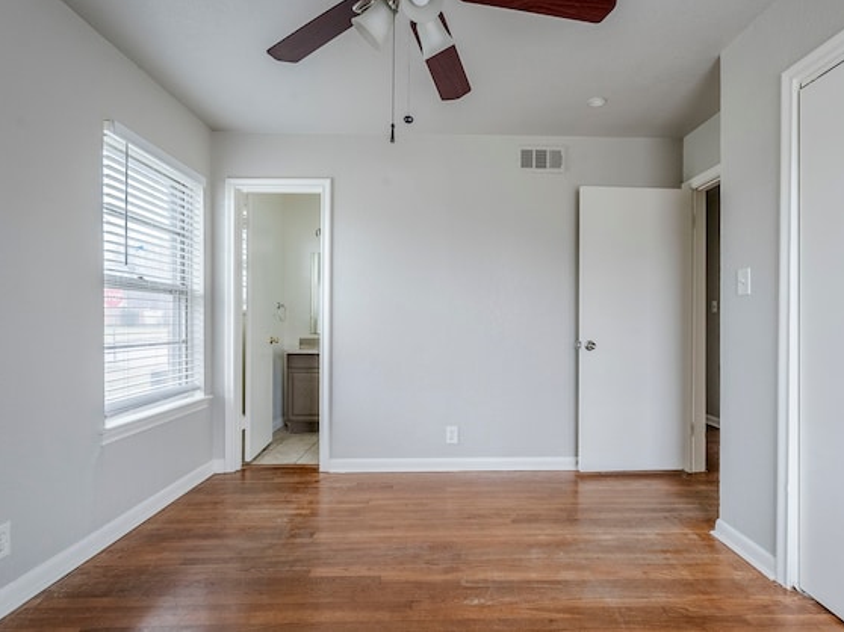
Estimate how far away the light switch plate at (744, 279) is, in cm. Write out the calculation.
Edge pixels: (744, 267), (744, 295)
Actual size: about 13.3 cm
Apparent size = 295 - 267 = 28 px
Focal length: about 460 px
Distance = focal length * actual size / apparent size = 460 * 13.3 / 28 = 218.5 cm
